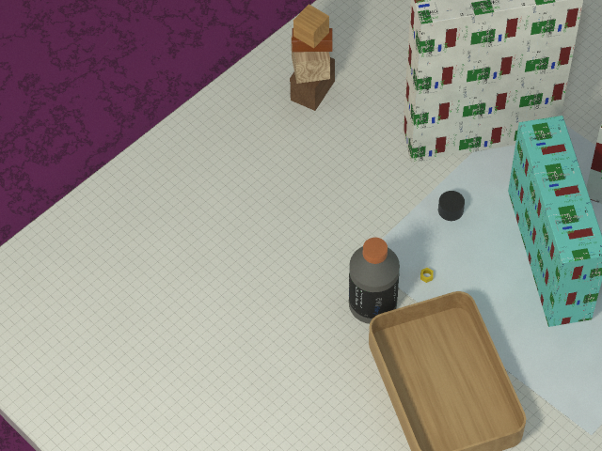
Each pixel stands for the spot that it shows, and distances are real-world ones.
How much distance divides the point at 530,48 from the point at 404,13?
343 mm

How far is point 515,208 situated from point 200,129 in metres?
0.441

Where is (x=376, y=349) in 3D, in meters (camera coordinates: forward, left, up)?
(2.162, -0.093, -0.152)

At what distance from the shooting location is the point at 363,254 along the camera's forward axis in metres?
2.131

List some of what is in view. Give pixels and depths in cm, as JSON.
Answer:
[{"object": "box", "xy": [556, 221], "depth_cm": 211.7}, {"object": "cylinder", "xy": [451, 206], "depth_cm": 229.3}]

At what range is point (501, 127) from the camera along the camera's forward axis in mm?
2326

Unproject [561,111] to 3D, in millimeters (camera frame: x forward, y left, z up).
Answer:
(2322, -344, 151)

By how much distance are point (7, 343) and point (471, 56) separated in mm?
686

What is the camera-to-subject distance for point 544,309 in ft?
7.308

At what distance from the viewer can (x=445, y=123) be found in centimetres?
229.3

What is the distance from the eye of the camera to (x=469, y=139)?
2336mm

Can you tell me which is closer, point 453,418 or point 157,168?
point 453,418

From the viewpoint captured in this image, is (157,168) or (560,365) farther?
(157,168)

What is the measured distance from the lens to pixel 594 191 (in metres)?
2.301

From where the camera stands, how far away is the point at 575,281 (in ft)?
6.988

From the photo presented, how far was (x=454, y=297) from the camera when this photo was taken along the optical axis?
7.247ft

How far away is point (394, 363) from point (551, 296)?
212mm
